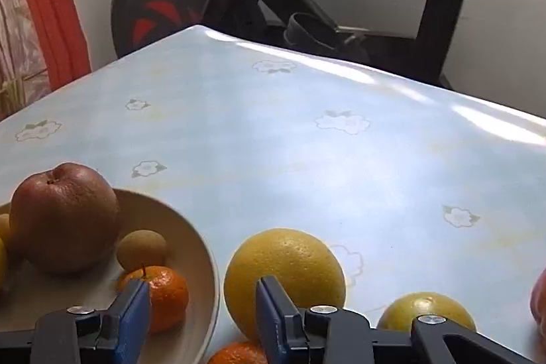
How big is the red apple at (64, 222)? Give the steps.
True size ≈ 6.5 cm
Opposite edges: (62, 164), (66, 274)
Size in the image = √((66 - 62)² + (274 - 164)²) = 110 px
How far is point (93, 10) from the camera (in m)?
1.263
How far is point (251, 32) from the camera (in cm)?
98.1
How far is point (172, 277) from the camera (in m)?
0.245
